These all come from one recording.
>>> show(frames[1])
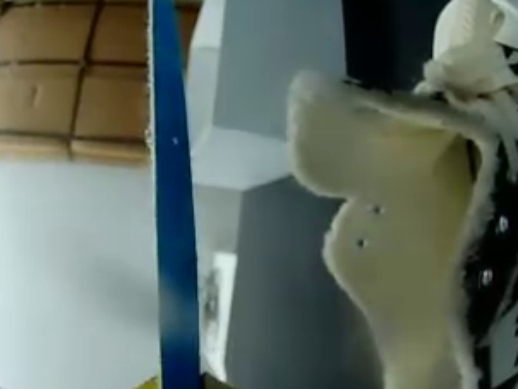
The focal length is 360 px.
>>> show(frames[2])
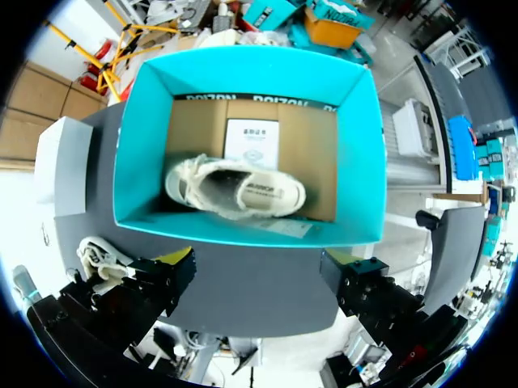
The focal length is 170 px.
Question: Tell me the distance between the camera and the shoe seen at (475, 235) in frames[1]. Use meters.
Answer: roughly 0.10 meters

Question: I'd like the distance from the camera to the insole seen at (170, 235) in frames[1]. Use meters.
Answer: roughly 0.09 meters

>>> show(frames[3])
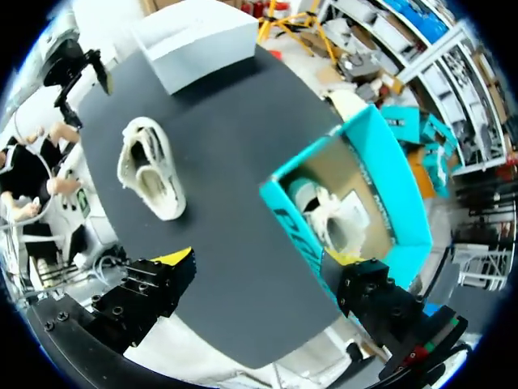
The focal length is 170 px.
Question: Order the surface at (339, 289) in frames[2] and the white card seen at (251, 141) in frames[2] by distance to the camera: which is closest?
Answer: the surface at (339, 289) in frames[2]

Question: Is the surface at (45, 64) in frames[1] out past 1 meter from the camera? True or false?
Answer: true

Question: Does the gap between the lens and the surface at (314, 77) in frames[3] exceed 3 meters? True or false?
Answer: false

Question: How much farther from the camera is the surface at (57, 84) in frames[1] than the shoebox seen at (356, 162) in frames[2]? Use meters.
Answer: 1.04 meters

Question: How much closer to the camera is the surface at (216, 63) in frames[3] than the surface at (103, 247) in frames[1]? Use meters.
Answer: 1.03 meters

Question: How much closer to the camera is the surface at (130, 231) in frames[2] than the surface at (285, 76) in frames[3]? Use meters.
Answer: 0.08 meters

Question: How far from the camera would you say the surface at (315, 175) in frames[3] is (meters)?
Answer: roughly 0.40 meters

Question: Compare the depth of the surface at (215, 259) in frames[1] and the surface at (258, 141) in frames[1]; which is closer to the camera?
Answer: the surface at (258, 141) in frames[1]

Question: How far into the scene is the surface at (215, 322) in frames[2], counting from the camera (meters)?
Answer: roughly 0.35 meters

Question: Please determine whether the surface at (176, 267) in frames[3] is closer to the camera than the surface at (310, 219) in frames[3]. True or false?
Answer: true

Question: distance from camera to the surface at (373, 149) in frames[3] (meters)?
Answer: roughly 0.34 meters

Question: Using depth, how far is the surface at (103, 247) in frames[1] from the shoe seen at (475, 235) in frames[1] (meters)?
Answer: roughly 1.50 meters

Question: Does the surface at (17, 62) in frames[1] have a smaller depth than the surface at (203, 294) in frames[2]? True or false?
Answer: false

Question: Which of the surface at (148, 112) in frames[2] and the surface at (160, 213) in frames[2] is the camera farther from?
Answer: the surface at (160, 213) in frames[2]

